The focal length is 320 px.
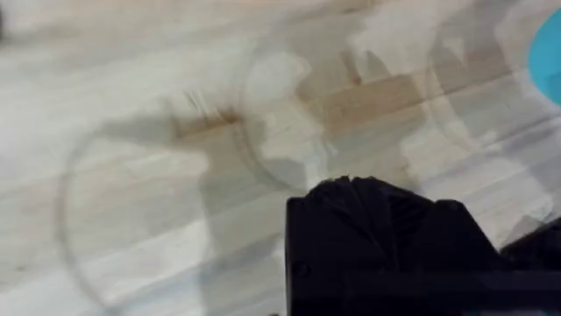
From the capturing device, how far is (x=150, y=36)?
1.097 feet

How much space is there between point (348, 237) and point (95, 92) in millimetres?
300

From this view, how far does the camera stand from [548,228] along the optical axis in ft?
1.63

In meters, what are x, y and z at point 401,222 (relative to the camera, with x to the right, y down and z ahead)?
(0.060, 0.030, 0.156)

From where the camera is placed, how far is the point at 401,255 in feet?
0.44

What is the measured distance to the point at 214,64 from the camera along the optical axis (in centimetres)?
35.4

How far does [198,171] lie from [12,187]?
174 mm

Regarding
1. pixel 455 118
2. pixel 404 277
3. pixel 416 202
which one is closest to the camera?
pixel 404 277

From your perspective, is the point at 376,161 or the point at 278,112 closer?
the point at 278,112

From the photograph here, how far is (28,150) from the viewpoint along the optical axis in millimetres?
308

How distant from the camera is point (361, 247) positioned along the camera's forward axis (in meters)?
0.14

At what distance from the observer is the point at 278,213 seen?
1.251ft

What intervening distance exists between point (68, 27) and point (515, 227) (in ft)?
2.09

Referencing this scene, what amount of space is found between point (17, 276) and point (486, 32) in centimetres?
64.6

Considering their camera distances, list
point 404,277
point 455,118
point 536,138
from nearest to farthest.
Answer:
point 404,277
point 455,118
point 536,138

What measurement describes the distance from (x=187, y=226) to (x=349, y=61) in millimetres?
279

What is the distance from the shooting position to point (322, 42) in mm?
390

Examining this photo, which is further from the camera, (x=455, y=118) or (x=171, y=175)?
(x=455, y=118)

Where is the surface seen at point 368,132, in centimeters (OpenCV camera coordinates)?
(11.7, -3.8, 41.2)

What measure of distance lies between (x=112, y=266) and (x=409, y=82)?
0.42 meters

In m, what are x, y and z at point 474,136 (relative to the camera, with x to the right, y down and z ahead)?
(0.284, -0.036, 0.461)

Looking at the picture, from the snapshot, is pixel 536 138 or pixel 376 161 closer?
pixel 376 161

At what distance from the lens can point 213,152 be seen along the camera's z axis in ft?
1.17
